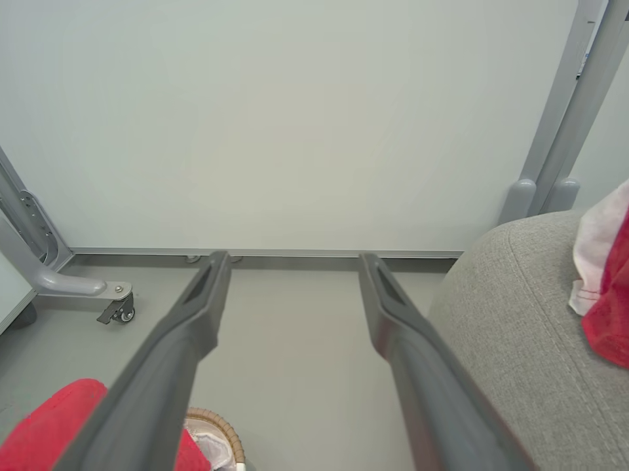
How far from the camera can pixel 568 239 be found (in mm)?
273

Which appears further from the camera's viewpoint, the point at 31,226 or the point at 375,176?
the point at 31,226

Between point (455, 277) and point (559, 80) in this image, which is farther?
point (559, 80)

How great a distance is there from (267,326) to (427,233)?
35.0 cm

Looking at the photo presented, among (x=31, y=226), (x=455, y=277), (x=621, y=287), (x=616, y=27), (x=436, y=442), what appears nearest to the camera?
(x=436, y=442)

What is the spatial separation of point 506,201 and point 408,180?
17.0 centimetres

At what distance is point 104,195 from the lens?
0.61 m

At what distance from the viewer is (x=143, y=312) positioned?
651 millimetres

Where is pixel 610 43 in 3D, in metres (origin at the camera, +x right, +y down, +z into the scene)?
(0.383, -0.249, 0.429)

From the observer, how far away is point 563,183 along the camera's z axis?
0.54m

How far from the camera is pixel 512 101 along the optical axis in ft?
1.57

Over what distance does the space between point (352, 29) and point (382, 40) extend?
1.68 inches

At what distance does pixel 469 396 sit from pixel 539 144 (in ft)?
1.88

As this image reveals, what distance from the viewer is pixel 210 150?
0.54 metres

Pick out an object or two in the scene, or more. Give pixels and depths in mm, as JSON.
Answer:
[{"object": "wall panel", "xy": [257, 118], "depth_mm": 507}]

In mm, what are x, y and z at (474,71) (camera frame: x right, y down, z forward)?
(219, -225, 457)

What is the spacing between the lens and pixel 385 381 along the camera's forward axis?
52.9 centimetres

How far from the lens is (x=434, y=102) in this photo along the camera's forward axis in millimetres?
483
